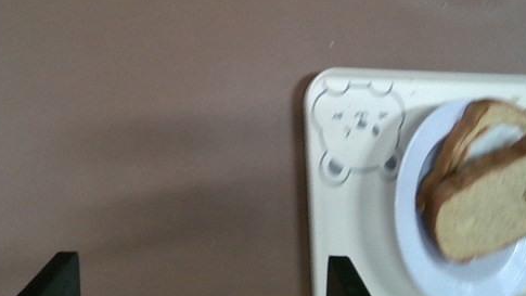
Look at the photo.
(1) Along the direction of approach, how far does the slice located at x=513, y=191 lie ahead of the tips?
[A] 251 mm [B] 77 mm [C] 114 mm [D] 169 mm
Solution: [A]
(2) left or right of the gripper, the slice located at x=513, y=191?
[A] right [B] left
Solution: [A]
(3) How far in front of the end effector tip, along its axis, is the tray located at x=351, y=177?
[A] 253 mm [B] 429 mm
Solution: [A]
(4) How far is the plate located at x=474, y=288 beyond where the jaws currently end, along the gripper axis?
[A] 77 mm [B] 291 mm [C] 150 mm
Solution: [B]
(5) Is the target, the plate located at x=474, y=288, left or right of where the fingers are?
[A] left [B] right
Solution: [B]
(6) In order to align with the tray located at x=351, y=177, should the arm translate left or right?
[A] right [B] left
Solution: [A]
